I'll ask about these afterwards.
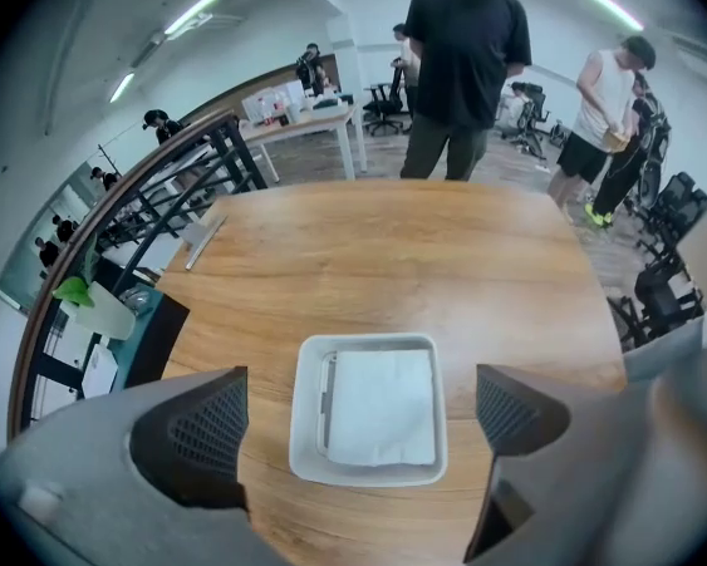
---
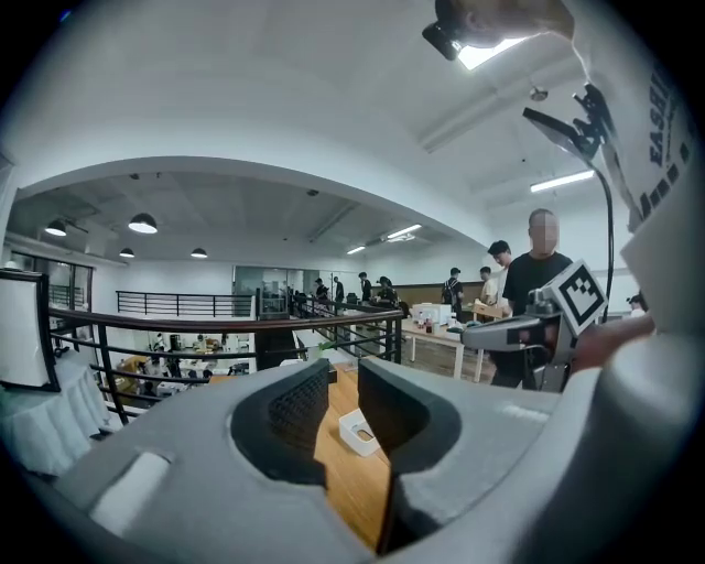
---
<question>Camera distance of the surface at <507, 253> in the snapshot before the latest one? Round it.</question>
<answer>That's 26 cm.</answer>
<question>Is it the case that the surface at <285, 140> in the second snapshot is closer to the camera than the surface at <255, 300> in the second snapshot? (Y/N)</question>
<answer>Y</answer>
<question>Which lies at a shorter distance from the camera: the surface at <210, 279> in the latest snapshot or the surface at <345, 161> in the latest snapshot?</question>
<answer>That would be the surface at <345, 161> in the latest snapshot.</answer>
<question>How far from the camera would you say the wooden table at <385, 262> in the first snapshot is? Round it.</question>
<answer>It's roughly 29 cm from the lens.</answer>
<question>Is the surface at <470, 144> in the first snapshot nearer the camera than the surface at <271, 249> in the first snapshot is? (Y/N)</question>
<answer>N</answer>
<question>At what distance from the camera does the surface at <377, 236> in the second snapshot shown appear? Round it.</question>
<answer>Roughly 604 cm.</answer>
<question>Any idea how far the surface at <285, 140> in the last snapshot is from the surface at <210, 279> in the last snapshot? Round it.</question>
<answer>That's roughly 532 cm.</answer>
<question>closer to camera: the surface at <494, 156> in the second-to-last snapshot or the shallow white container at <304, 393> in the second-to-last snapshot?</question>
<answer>The nearer one is the shallow white container at <304, 393> in the second-to-last snapshot.</answer>
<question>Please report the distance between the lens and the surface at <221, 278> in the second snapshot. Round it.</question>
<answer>Looks like 469 cm.</answer>
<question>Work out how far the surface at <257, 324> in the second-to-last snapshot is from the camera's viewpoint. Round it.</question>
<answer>Looks like 27 cm.</answer>
